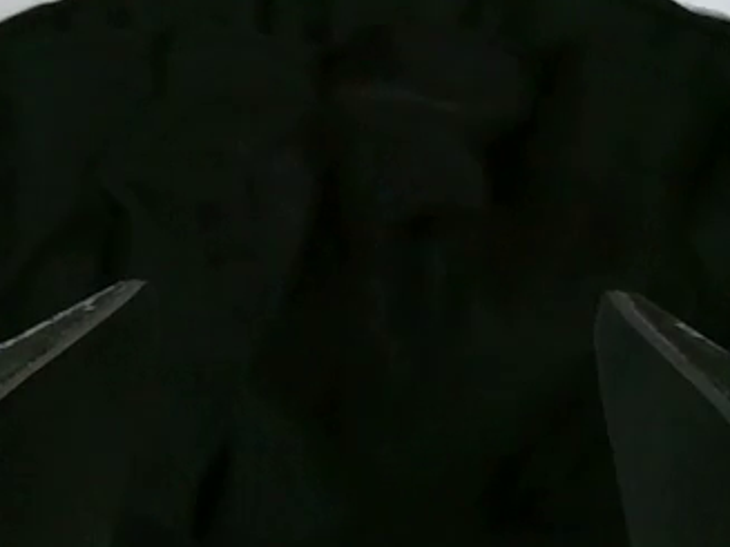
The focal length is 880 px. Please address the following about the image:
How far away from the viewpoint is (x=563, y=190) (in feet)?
1.10

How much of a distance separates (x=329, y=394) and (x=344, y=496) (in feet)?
0.11

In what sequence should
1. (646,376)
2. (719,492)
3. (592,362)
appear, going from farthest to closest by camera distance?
(592,362)
(646,376)
(719,492)

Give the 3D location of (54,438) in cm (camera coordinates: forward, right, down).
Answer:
(11.4, -3.9, 2.1)

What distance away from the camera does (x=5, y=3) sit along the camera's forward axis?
0.45 meters

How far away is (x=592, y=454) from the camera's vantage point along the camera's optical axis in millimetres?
345

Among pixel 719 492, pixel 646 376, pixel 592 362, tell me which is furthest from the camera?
pixel 592 362

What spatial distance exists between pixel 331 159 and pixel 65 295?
14.1 centimetres

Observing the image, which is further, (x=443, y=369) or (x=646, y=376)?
(x=443, y=369)

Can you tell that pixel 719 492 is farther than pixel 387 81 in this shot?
No

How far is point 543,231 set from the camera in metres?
0.33

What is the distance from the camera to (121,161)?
0.38 metres

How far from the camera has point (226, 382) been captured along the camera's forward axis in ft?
1.02

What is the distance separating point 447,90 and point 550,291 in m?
0.10

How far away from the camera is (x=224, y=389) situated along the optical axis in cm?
31.2

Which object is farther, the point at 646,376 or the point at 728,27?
the point at 728,27

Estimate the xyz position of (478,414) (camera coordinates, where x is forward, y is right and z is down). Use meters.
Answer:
(0.303, 0.039, 0.048)

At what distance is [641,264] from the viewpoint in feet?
1.06

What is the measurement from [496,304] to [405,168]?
6.9cm

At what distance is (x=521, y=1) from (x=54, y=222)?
0.24m

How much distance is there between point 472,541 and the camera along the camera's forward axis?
0.35 metres

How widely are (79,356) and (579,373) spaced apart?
213mm

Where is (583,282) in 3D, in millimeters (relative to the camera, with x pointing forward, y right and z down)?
(313, 79, 3)
